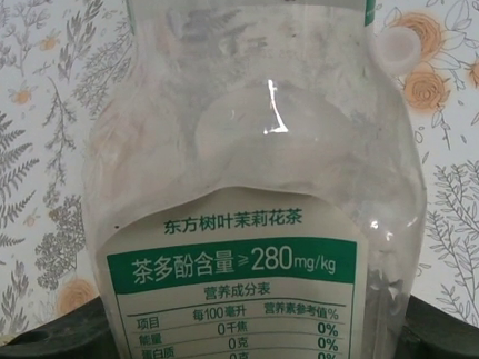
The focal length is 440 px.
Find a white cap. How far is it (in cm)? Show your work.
Position in the image: (397, 45)
Edge pixels: (377, 51), (420, 51)
Size in pixels = 420 − 377 = 43 px
True size ≈ 3.0 cm
Depth = focal length × true size ÷ size in pixels = 440 × 3.0 ÷ 43 = 30.7 cm
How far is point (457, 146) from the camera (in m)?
0.283
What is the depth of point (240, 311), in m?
0.077
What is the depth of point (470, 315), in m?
0.261
